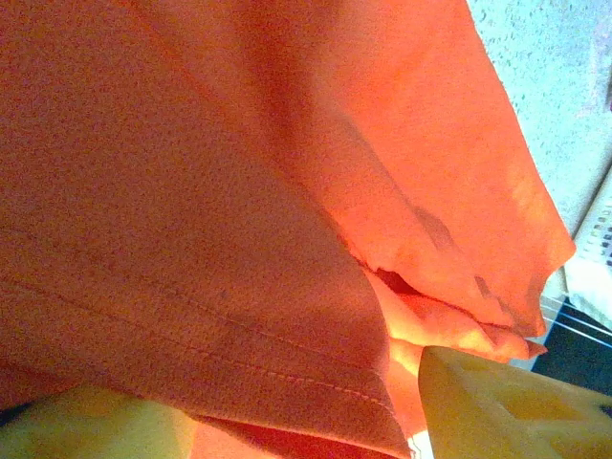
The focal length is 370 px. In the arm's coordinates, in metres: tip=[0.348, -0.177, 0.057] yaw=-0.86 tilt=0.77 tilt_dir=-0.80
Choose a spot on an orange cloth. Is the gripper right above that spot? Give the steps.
Orange cloth: pixel (194, 147)
Spot straight below the gripper: (311, 365)
Offset right in the image ≈ -0.010 m
Offset up in the image ≈ 0.052 m
Image right, in the arm's axes = (cos(yaw), sin(yaw)) = (cos(-0.86), sin(-0.86)) = (0.652, -0.758)
Image up, in the arm's axes = (-sin(yaw), cos(yaw)) = (0.758, 0.652)
Move = offset right × image right + offset up × image up = -0.010 × (0.652, -0.758) + 0.052 × (0.758, 0.652) = (0.033, 0.041) m
Goal = tip + move = (0.348, -0.177) + (0.033, 0.041) = (0.381, -0.136) m
Distance to move = √(0.033² + 0.041²) = 0.053 m
Lined up (within 0.02 m)? 0.053 ≥ 0.02, so no
